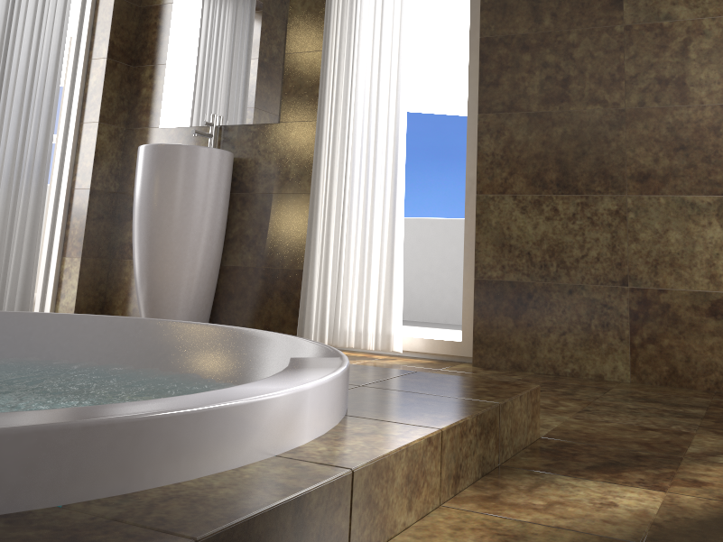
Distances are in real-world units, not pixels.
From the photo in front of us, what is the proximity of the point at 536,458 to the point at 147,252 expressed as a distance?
7.71 feet

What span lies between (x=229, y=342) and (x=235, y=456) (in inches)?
44.7

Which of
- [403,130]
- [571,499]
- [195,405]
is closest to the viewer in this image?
[195,405]

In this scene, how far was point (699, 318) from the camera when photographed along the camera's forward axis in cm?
299

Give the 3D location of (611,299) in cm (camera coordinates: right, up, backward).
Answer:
(98, -11, -314)

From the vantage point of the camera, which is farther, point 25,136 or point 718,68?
point 25,136

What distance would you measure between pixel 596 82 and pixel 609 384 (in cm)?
119

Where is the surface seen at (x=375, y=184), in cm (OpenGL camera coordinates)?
(6, 39, -358)

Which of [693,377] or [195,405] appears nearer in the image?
[195,405]

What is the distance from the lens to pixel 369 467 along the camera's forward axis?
121cm

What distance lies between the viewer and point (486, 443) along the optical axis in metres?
1.69

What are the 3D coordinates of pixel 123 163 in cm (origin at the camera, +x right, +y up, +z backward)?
(-132, 59, -434)

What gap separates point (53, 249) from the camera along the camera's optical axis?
422cm

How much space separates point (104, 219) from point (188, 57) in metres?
0.98

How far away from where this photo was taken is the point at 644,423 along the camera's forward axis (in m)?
2.30

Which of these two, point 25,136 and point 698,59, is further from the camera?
point 25,136

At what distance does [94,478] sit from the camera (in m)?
0.99

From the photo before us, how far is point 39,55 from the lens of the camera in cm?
374

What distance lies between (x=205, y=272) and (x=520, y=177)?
5.04ft

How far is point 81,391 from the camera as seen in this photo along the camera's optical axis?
1.93 metres

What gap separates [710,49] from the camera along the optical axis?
2.94 m

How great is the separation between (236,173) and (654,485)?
2.78m

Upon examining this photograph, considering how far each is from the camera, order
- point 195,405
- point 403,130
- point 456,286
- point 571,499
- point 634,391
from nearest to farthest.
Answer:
1. point 195,405
2. point 571,499
3. point 634,391
4. point 403,130
5. point 456,286
